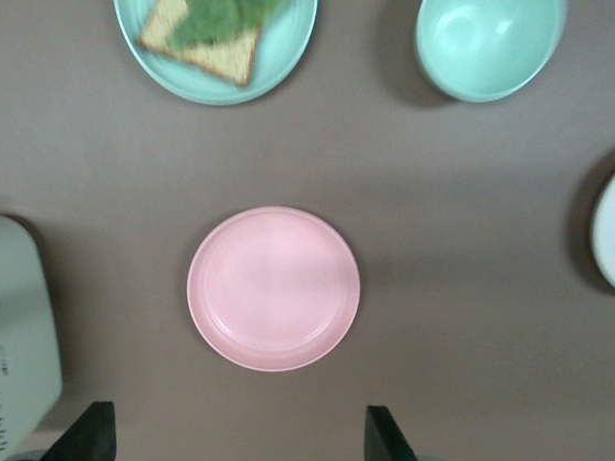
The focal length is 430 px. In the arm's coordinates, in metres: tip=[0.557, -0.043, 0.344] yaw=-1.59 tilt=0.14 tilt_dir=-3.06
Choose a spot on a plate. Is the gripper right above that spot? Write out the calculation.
Plate: pixel (273, 281)
Where the gripper would land: (254, 256)
Gap right in the image ≈ 0.021 m
Gap up in the image ≈ -0.032 m
Image right, in the arm's axes = (cos(yaw), sin(yaw)) = (cos(-1.59), sin(-1.59)) = (-0.019, -1.000)
Image up, in the arm's axes = (-sin(yaw), cos(yaw)) = (1.000, -0.019)
Move = gap right × image right + gap up × image up = 0.021 × (-0.019, -1.000) + (-0.032) × (1.000, -0.019) = (-0.032, -0.020) m
New position = tip + move = (0.557, -0.043) + (-0.032, -0.020) = (0.525, -0.063) m
Length of the move = √((-0.032)² + (-0.020)²) = 0.038 m
Lined up (within 0.02 m)? 0.038 ≥ 0.02, so no
